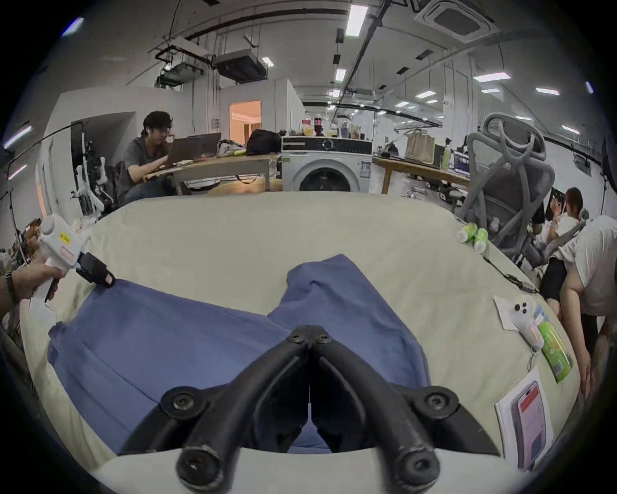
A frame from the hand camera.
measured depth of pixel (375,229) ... 49.6 cm
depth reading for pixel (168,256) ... 35.2 cm
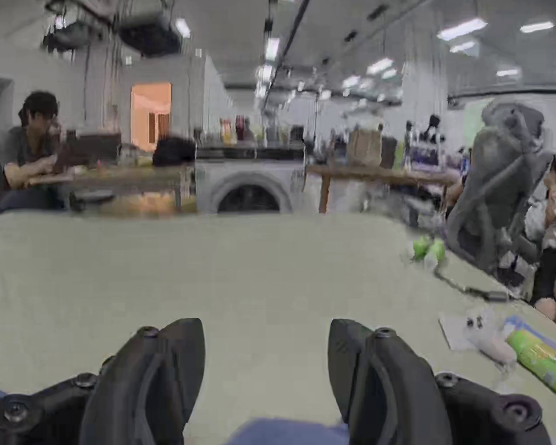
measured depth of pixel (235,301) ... 44.9 cm
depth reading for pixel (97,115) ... 438.6 cm
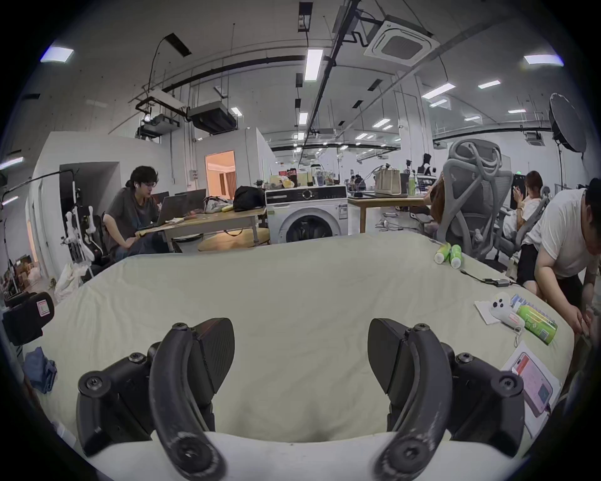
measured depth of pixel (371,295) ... 43.7 cm
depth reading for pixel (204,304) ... 44.3 cm
